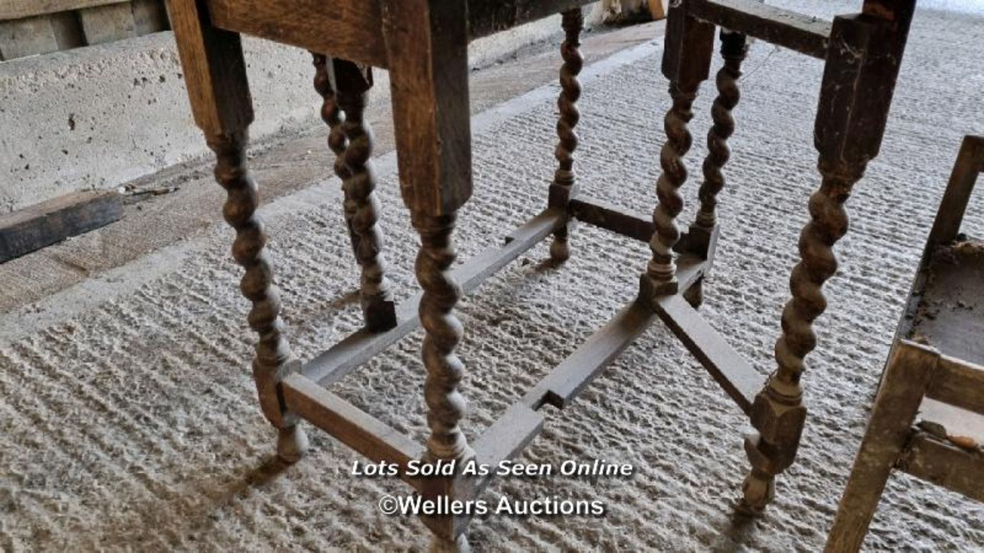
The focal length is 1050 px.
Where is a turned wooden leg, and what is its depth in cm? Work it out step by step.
Location: (257, 286)
Edge pixels: (227, 136), (292, 461)
Apparent size = √((292 - 227)² + (461 - 136)²) = 331 px
Physical size ≈ 48.0 cm
Depth = focal length · physical size / apparent size = 1050 · 48.0 / 331 = 152.3 cm
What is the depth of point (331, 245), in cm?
221.1
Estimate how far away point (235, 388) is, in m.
1.779
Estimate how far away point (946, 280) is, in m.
1.468
